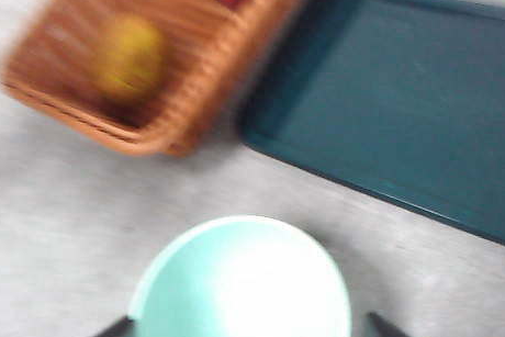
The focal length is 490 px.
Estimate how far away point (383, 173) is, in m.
0.32
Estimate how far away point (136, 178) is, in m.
0.39
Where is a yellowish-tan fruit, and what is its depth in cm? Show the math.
Position in the image: (131, 56)
Opposite edges: (113, 101), (149, 21)
Apparent span = √((149 - 113)² + (101 - 21)²) = 88 px
Physical span ≈ 6.7 cm
Depth = focal length · physical span / apparent span = 490 · 6.7 / 88 = 37.3 cm
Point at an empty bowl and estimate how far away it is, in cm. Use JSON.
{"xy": [238, 328], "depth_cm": 31.3}
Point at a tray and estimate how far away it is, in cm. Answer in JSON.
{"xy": [436, 114], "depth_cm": 32.7}
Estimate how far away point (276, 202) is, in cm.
34.1
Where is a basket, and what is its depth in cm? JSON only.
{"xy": [161, 48], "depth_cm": 38.1}
